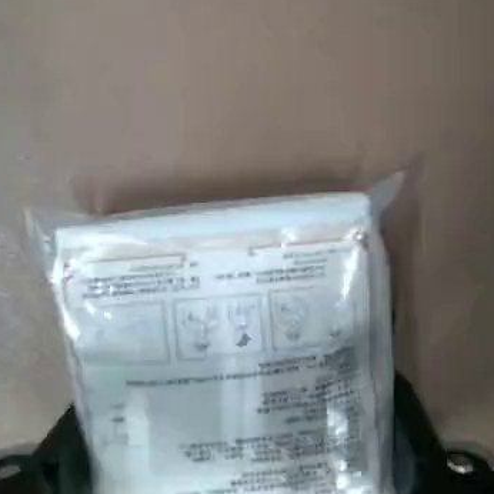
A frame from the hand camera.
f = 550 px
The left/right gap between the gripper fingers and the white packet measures 0.2 centimetres to the left.
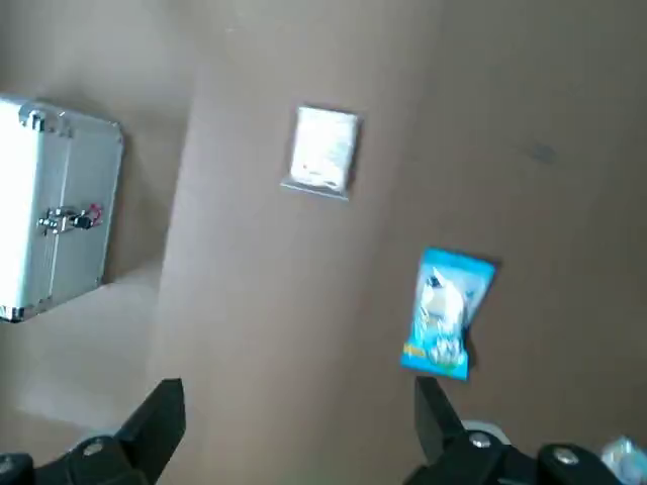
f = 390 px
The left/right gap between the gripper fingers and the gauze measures 0.6 centimetres to the right.
